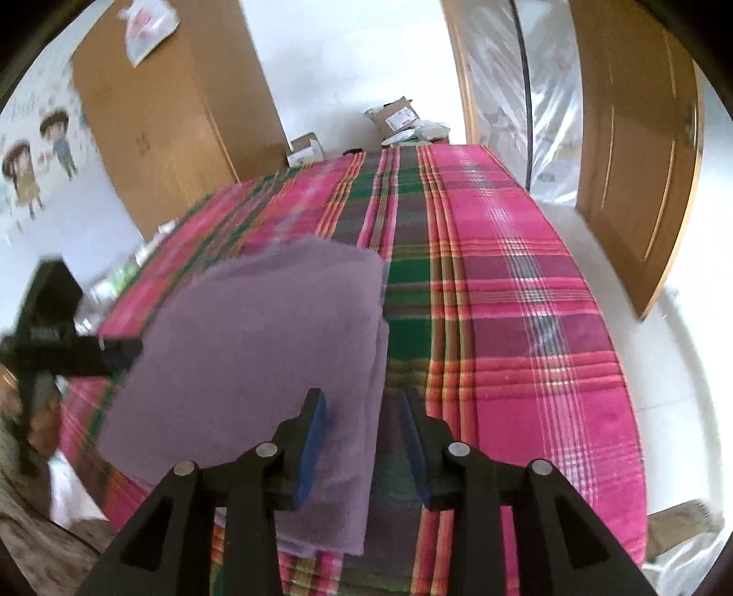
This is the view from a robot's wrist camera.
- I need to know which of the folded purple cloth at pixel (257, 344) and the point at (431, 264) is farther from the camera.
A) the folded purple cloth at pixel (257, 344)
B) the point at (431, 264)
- B
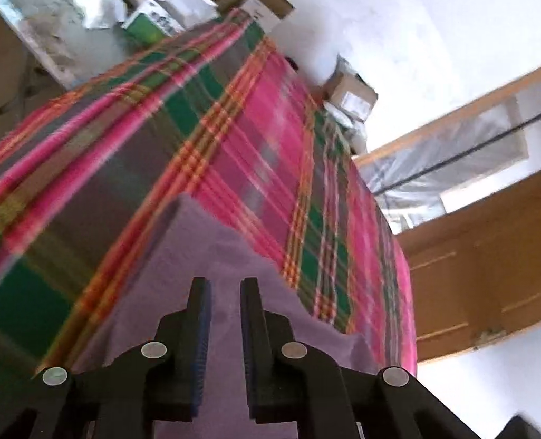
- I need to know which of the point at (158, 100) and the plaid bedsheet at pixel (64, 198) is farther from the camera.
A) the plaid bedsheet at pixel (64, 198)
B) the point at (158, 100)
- B
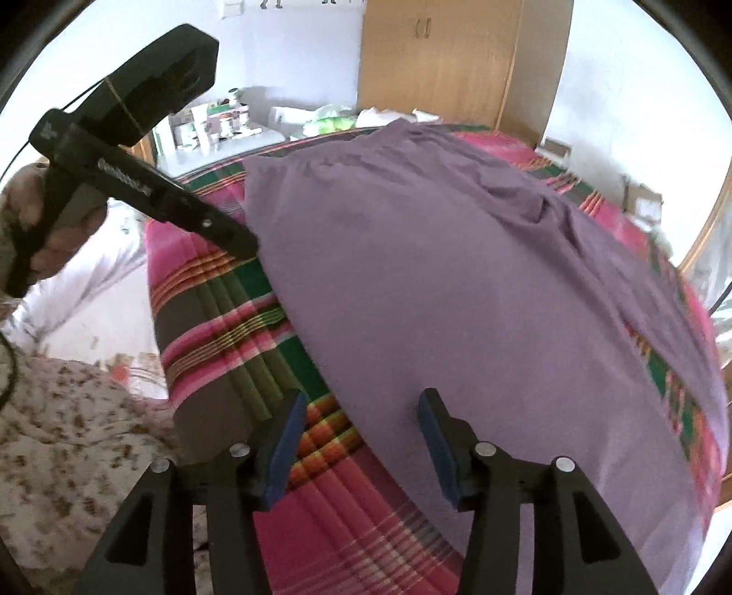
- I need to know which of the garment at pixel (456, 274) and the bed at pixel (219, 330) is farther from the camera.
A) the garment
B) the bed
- A
